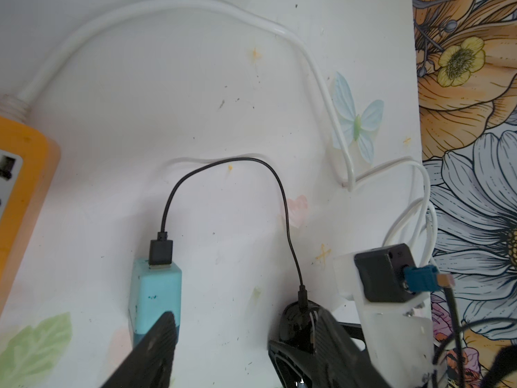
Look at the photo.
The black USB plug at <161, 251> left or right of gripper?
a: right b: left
b
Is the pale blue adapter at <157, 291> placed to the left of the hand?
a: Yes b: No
a
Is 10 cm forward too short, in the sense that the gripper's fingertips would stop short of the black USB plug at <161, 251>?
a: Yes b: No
b
